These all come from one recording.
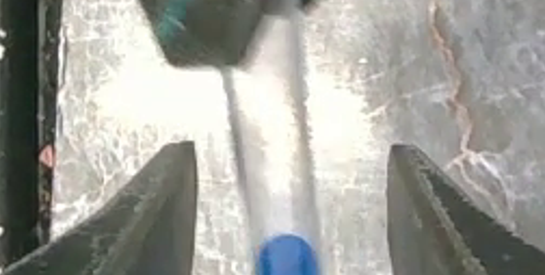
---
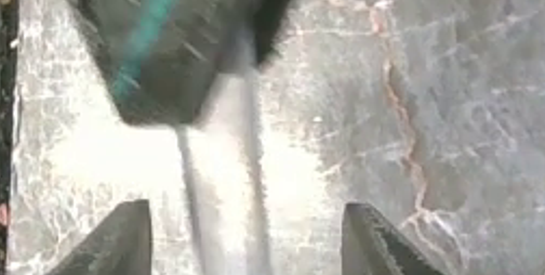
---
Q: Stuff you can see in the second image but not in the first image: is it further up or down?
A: up
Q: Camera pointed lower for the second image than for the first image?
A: no
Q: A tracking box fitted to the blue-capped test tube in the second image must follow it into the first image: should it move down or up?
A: up
